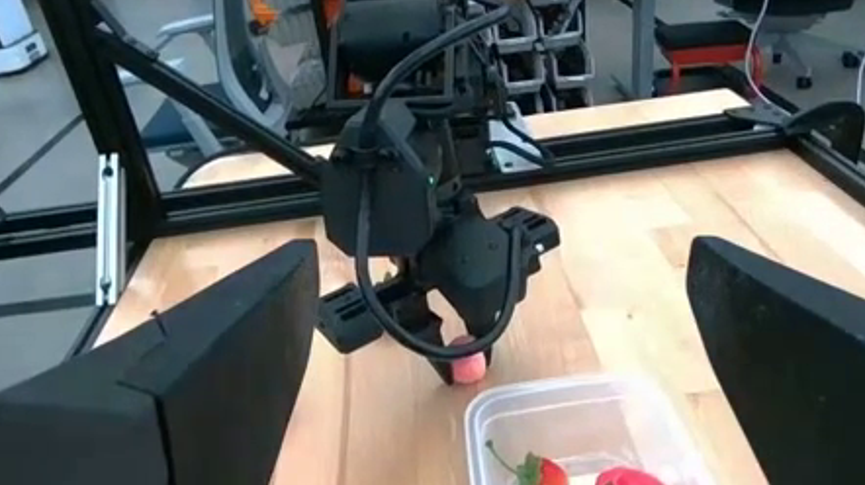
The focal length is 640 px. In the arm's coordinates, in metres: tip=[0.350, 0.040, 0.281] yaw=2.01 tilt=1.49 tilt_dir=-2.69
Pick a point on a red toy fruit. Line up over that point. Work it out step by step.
Red toy fruit: pixel (541, 476)
Where the gripper would land: below the image
Offset right in the image ≈ 0.012 m
Offset up in the image ≈ 0.168 m
Image right, in the arm's axes = (cos(yaw), sin(yaw)) = (cos(2.01), sin(2.01)) = (-0.425, 0.905)
Image up, in the arm's axes = (-sin(yaw), cos(yaw)) = (-0.905, -0.425)
Move = offset right × image right + offset up × image up = 0.012 × (-0.425, 0.905) + 0.168 × (-0.905, -0.425) = (-0.157, -0.061) m
New position = tip + move = (0.350, 0.040) + (-0.157, -0.061) = (0.193, -0.021) m
Length of the move = √((-0.157)² + (-0.061)²) = 0.168 m
Lined up already (within 0.02 m)? 0.168 ≥ 0.02, so no
